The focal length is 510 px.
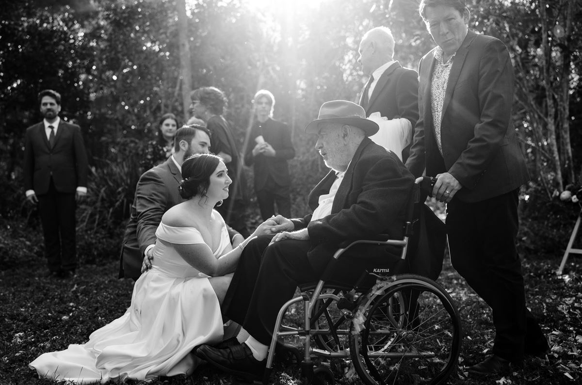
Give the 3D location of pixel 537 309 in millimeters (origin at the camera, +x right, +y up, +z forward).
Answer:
(1983, -942, 4117)

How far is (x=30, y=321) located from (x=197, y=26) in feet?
25.7

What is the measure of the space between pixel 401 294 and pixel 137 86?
8.97 metres

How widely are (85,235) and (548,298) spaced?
22.3 ft

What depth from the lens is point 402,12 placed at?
682 cm

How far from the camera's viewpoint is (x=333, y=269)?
102 inches

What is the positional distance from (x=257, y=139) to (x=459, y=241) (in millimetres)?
3457

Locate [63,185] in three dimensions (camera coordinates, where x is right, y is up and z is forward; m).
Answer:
(-2.87, 0.08, 6.46)

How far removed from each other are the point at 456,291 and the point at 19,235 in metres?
7.34

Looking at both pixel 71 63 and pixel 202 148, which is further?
pixel 71 63

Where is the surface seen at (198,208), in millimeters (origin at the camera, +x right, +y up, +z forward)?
(-588, -103, 3242)

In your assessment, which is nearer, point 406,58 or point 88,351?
point 88,351

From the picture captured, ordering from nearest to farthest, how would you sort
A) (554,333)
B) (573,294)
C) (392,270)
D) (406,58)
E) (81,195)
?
(392,270), (554,333), (573,294), (81,195), (406,58)

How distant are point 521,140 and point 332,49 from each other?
12.8ft

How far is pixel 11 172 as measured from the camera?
11133 millimetres

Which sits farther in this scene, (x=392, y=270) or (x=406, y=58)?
(x=406, y=58)

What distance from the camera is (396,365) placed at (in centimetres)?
287

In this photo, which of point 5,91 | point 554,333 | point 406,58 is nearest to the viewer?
point 554,333

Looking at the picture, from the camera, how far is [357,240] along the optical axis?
2.62m

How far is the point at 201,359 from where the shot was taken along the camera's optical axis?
9.86ft

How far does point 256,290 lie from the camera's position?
108 inches

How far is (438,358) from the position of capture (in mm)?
2898

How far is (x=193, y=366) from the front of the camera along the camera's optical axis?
9.95ft
